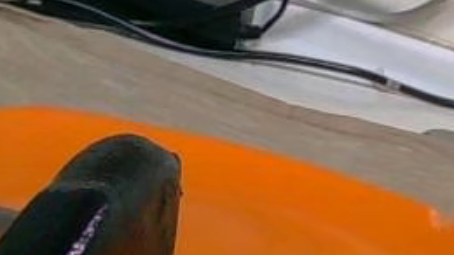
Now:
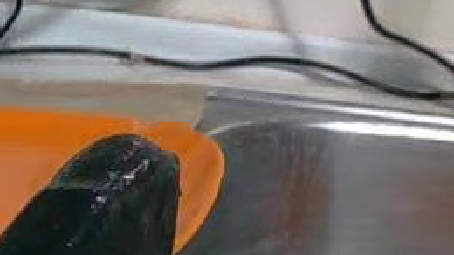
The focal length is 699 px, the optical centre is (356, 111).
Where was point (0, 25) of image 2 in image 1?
[260, 24]
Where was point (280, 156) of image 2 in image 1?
out of view
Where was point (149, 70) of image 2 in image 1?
[404, 101]
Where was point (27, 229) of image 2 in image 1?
on the gripper
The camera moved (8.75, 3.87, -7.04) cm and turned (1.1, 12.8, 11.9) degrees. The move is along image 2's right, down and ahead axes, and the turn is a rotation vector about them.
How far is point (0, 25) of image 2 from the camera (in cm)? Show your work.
Same point in image 1: (260, 24)
Lens distortion: small
Without the rotation = (260, 24) rotated by (-1.1, -12.8, -11.9) degrees = (79, 72)
Disparity in x = 79 − 0 = 79 px
Pixels from centre = 79 − 356 = -277 px
Depth = (focal length × move right − pixels from centre × move ahead) ÷ disparity = (699 × 8.75 − (-277) × (-7.04)) ÷ 79 = (6116.25 − 1950.08) ÷ 79 = 4166.17 ÷ 79 = 52.7 cm
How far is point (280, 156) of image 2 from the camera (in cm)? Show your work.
Same point in image 1: out of view, so can't triangulate
Depth by eye ≈ 47.8 cm
